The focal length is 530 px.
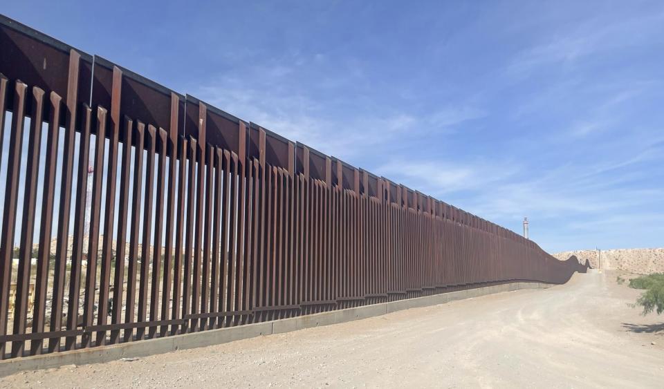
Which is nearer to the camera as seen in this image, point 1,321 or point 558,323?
point 1,321

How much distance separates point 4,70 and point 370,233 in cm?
1255

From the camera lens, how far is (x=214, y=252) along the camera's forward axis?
1059 cm

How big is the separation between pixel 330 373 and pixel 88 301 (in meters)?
3.82

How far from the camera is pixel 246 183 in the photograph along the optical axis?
38.7ft

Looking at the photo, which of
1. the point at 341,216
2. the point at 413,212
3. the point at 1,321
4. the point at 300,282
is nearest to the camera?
the point at 1,321

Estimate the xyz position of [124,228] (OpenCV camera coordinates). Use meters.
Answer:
(-3.45, 0.56, 8.73)

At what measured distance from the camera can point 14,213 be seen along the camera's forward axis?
7.06m

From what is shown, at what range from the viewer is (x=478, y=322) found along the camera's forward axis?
1570 cm

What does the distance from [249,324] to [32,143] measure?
582 cm

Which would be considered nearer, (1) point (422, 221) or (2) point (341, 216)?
(2) point (341, 216)

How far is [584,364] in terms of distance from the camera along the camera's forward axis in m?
9.52

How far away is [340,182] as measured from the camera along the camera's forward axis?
16.4 metres

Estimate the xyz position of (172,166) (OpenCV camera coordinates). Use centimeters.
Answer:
(-295, -51, 973)

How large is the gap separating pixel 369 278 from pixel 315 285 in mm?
3807

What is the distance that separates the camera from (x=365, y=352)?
9.96 meters

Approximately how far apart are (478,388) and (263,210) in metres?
6.56

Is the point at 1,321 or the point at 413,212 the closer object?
the point at 1,321

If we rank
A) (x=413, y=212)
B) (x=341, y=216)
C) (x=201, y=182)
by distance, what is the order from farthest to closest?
(x=413, y=212) → (x=341, y=216) → (x=201, y=182)

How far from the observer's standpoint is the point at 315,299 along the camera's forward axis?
1414cm

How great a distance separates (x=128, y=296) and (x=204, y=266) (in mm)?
1794

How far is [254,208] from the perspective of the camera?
11945 mm

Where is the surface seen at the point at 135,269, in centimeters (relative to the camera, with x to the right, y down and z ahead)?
(-330, 126, 887)
